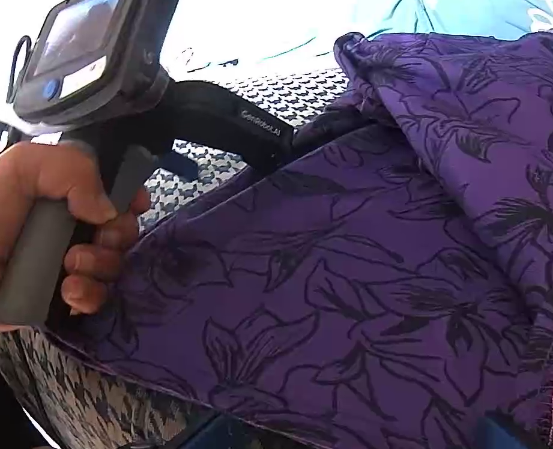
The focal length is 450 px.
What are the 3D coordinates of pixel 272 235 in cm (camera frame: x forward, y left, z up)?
(25.2, 0.2, -0.6)

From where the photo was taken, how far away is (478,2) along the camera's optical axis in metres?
0.49

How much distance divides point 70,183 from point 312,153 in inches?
7.02

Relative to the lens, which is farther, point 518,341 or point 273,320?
point 273,320

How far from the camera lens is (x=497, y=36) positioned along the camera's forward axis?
0.49 metres

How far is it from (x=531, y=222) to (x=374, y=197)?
112 mm

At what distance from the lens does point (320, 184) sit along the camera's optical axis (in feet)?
0.95

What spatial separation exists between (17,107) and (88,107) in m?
0.05

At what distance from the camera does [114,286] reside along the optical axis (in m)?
0.25

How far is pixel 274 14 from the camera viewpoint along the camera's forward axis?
0.67 metres

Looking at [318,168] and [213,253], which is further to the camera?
[318,168]

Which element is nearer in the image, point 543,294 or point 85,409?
point 543,294

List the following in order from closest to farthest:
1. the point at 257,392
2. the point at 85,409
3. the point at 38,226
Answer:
1. the point at 257,392
2. the point at 38,226
3. the point at 85,409

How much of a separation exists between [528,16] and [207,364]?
550mm

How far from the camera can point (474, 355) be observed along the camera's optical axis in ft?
0.51

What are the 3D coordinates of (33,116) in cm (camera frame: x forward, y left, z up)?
(19.4, 12.1, 5.8)

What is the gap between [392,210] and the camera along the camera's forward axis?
255 millimetres

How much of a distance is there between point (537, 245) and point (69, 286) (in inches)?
8.19

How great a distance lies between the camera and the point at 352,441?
0.454 ft

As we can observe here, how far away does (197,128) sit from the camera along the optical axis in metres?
0.24

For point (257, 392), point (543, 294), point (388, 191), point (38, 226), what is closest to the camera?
point (543, 294)

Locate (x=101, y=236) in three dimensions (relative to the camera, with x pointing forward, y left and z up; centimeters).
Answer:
(21.4, 8.8, -0.3)

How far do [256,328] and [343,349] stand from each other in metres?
0.04
